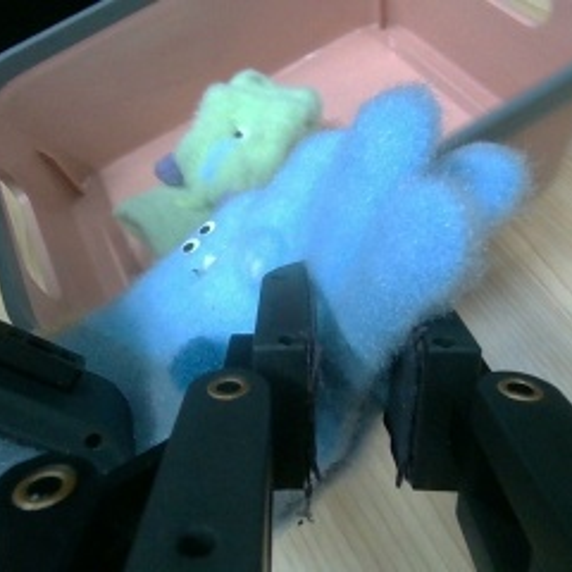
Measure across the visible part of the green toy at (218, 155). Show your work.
Physical span ≈ 10.3 cm
Opposite edges: (142, 240), (281, 86)
Apparent span = sqrt((281 - 142)^2 + (240 - 86)^2) = 207 px
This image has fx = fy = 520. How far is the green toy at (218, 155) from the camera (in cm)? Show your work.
Distance = focal length * physical span / apparent span = 520 * 10.3 / 207 = 25.9 cm
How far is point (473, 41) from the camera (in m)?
0.290
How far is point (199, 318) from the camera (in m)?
0.106
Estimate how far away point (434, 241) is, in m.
0.081
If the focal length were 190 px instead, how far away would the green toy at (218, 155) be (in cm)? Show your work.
Distance = focal length * physical span / apparent span = 190 * 10.3 / 207 = 9.5 cm
